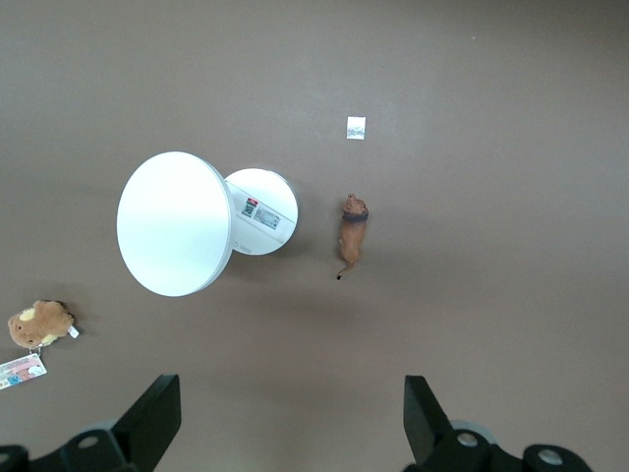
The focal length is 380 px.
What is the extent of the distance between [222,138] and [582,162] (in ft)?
1.648

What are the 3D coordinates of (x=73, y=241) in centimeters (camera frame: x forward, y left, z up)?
(55.5, 35.9, -0.2)

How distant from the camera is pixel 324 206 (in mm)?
542

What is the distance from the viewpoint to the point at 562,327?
0.571 metres

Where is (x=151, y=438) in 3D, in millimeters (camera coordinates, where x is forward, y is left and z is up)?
(125, 55, -66)

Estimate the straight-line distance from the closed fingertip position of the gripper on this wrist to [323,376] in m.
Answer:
0.450

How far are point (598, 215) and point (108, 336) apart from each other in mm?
747

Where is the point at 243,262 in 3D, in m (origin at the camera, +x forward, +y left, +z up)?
(0.558, 0.109, -0.032)

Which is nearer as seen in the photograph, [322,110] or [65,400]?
[322,110]

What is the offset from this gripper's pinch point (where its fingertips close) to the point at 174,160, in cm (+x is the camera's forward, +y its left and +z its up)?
(13.5, 10.3, 12.5)

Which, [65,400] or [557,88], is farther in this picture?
[65,400]

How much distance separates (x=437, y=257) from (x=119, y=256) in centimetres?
46.7

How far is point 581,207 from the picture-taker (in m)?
0.539

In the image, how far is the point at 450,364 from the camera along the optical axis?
583mm

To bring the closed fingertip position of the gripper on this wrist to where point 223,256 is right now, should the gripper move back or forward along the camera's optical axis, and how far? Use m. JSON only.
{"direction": "forward", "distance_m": 0.128}

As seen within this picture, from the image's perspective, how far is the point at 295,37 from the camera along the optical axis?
50.2cm

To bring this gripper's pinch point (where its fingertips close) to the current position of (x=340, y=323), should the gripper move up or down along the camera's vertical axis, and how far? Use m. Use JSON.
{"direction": "down", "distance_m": 0.062}

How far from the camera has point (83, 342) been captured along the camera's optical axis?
58.4 centimetres

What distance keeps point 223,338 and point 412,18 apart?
523mm

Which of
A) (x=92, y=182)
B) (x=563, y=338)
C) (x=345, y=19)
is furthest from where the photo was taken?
(x=563, y=338)

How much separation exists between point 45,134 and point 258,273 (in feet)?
1.168

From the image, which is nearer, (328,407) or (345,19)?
(345,19)

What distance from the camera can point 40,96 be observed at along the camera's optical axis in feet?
1.703

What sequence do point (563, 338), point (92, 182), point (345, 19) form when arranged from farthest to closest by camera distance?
1. point (563, 338)
2. point (92, 182)
3. point (345, 19)

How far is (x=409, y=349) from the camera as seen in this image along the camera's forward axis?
0.579 m

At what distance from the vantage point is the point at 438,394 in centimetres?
59.2

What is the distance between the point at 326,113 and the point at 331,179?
8.9 centimetres
